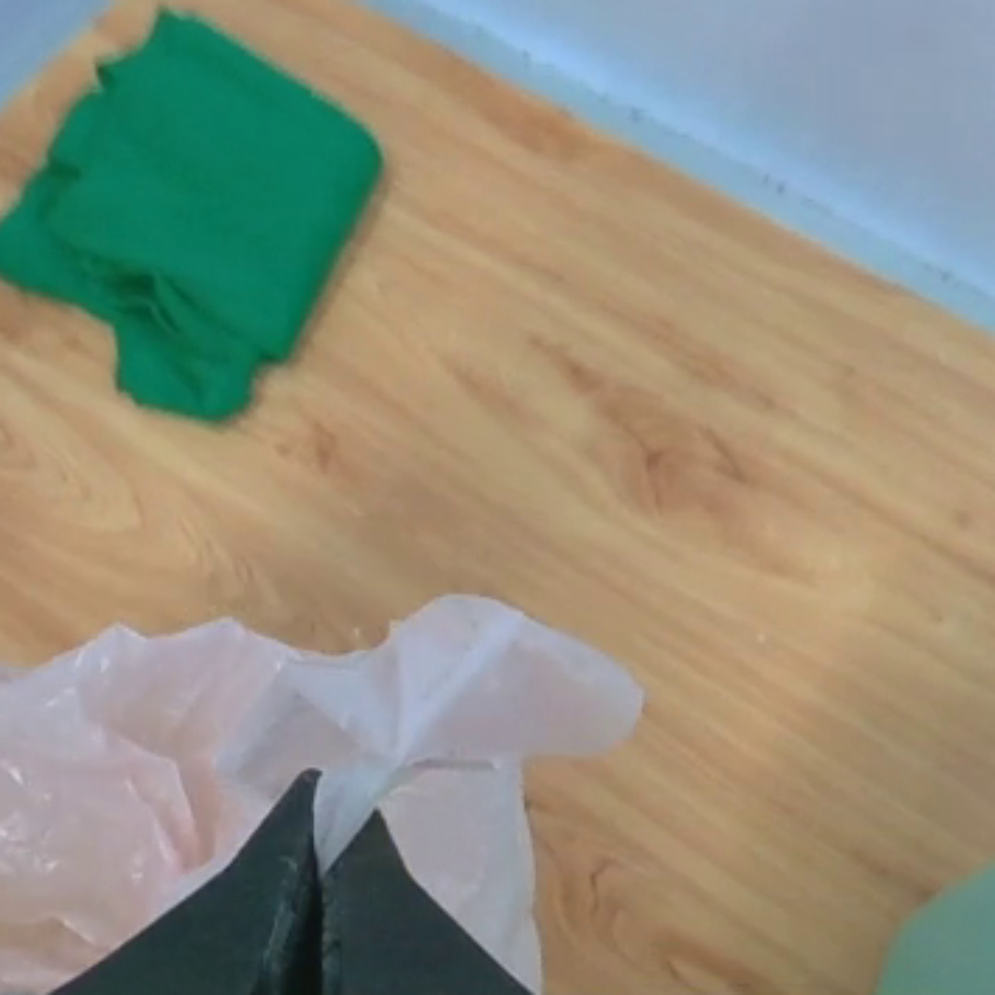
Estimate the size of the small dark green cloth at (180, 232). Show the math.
Actual span: about 15.9 cm
Edge pixels: (116, 330), (285, 72)
Apparent span = sqrt((285 - 116)^2 + (330 - 72)^2) = 308 px
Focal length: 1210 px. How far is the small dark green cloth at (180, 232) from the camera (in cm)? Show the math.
Distance = focal length * actual span / apparent span = 1210 * 15.9 / 308 = 62.5 cm
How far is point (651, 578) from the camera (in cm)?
55.4
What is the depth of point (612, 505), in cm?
56.7
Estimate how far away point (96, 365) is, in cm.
61.3
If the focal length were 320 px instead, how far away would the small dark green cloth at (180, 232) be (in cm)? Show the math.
Distance = focal length * actual span / apparent span = 320 * 15.9 / 308 = 16.5 cm
